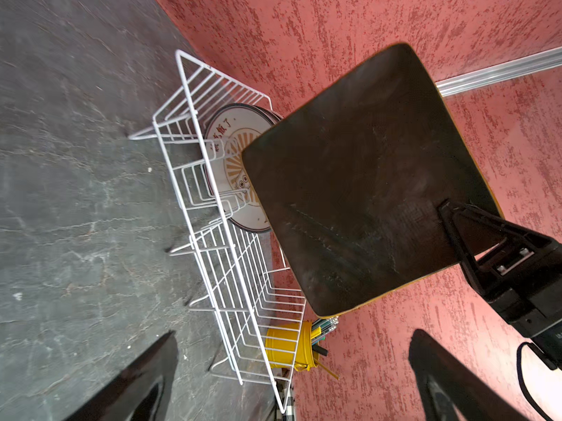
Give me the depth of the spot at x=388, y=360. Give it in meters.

approximately 0.649 m

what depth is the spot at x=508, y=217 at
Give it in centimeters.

approximately 62.0 cm

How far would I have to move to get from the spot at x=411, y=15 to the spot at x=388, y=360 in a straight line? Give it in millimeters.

approximately 795 mm

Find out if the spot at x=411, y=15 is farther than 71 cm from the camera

no

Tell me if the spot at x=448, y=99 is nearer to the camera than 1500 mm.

yes

